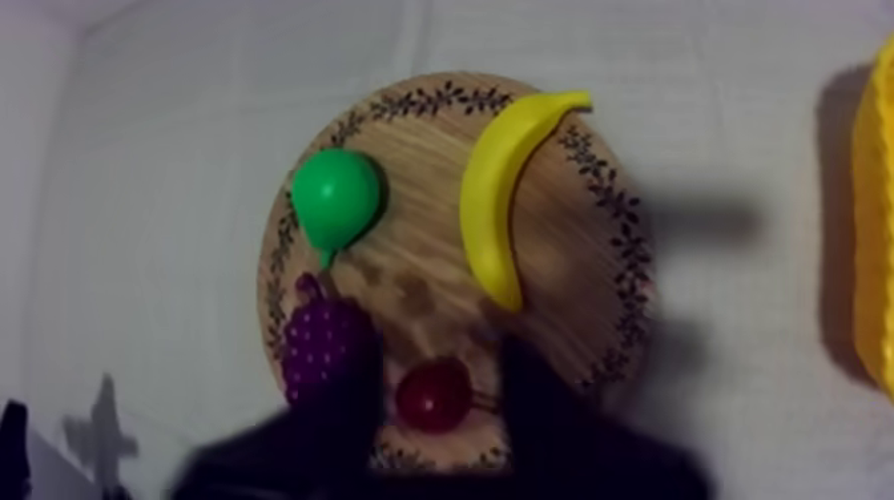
**Question:** Does the width of the small red fruit at column 433, row 398 exceed 30mm? Write 1 for yes and 0 for no.
**Answer:** 1

**Question:** Determine whether the yellow basket or the banana is closer to the camera.
**Answer:** the yellow basket

